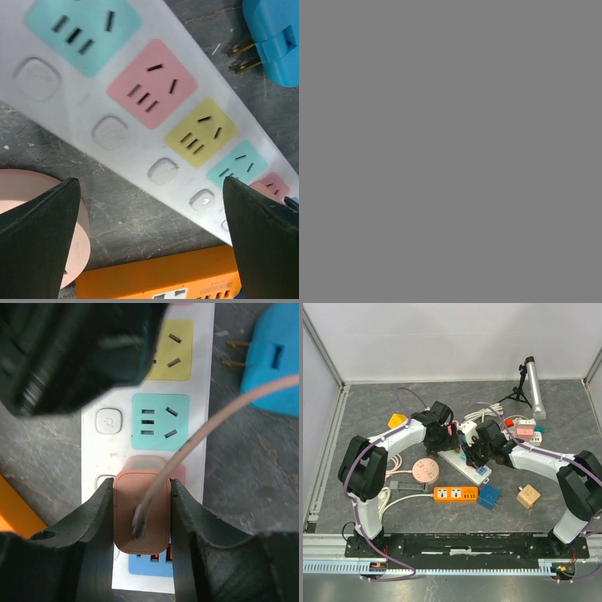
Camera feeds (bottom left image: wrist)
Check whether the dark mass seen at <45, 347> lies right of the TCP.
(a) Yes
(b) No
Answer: (b)
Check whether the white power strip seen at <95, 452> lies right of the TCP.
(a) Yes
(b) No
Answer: (b)
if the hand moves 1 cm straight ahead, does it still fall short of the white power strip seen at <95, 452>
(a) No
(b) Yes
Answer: (b)
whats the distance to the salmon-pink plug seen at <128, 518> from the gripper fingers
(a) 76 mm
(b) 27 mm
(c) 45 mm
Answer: (b)
